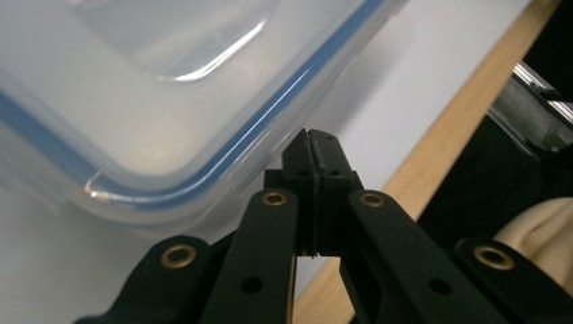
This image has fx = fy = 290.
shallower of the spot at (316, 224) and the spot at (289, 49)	The spot at (316, 224)
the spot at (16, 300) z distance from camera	9.8 centimetres
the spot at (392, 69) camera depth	19.6 centimetres
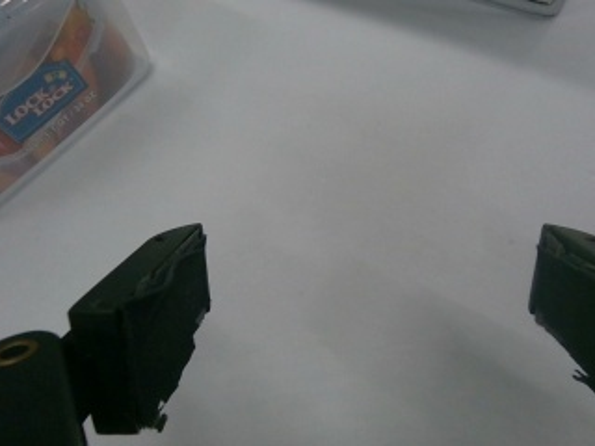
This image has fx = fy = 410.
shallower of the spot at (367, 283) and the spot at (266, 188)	The spot at (367, 283)
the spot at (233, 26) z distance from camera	21.3 centimetres
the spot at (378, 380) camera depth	12.4 centimetres
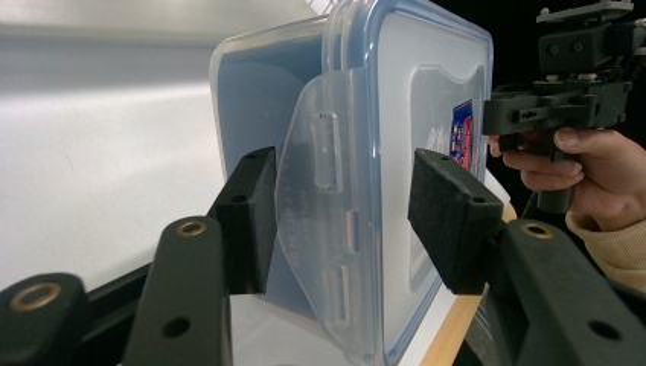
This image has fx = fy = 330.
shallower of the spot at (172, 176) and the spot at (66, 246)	The spot at (66, 246)
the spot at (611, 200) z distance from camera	27.6 centimetres
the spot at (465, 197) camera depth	7.9 centimetres
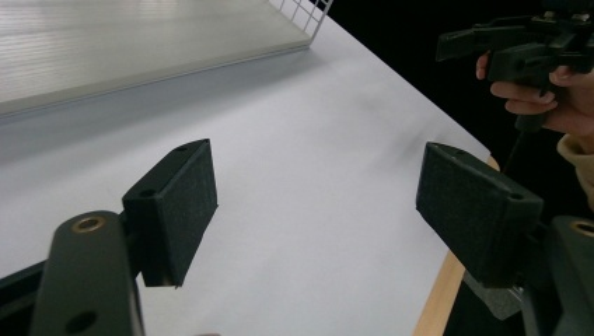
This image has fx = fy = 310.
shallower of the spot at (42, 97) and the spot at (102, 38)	The spot at (42, 97)
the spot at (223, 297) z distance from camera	18.8 centimetres
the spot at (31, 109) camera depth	21.2 centimetres
